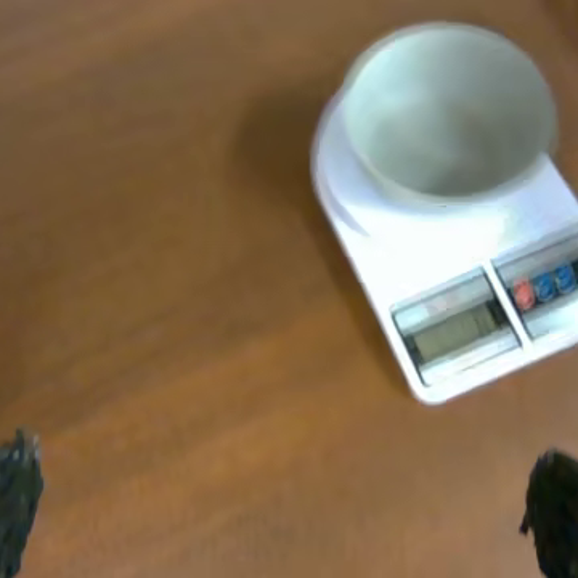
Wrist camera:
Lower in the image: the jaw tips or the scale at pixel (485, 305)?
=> The jaw tips.
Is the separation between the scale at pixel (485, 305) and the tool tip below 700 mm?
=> Yes.
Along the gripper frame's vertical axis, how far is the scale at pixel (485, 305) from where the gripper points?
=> Down 82 mm.
